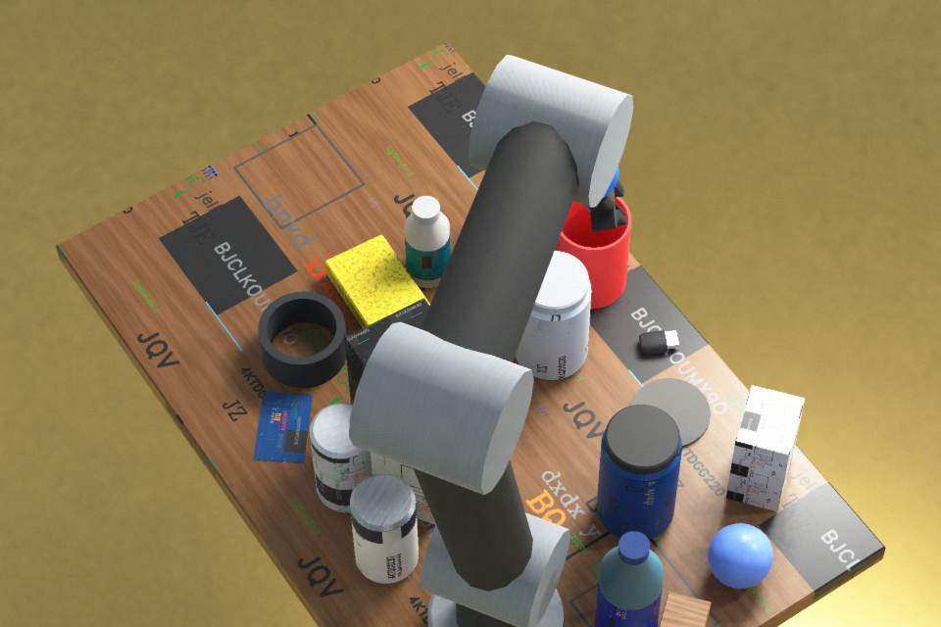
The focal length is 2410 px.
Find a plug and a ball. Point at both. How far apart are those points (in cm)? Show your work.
Plug: at (658, 341), depth ≈ 263.7 cm
Ball: at (740, 555), depth ≈ 243.8 cm
Gap across the image ≈ 22.5 cm
Depth gap = 263.7 - 243.8 = 19.9 cm
Total distance = √(gap across the image² + depth gap²) = √(22.5² + 19.9²) = 30.0 cm
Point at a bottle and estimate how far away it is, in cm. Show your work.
Position in the image: (629, 584)
Edge pixels: (599, 577), (662, 582)
Size in pixels = √((662 - 599)² + (582 - 577)²) = 63 px
Physical size ≈ 6.1 cm
Distance = focal length · physical size / size in pixels = 2410 · 6.1 / 63 = 233.3 cm
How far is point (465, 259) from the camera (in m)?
1.970
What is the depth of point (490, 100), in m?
2.082
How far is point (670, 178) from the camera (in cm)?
391.8
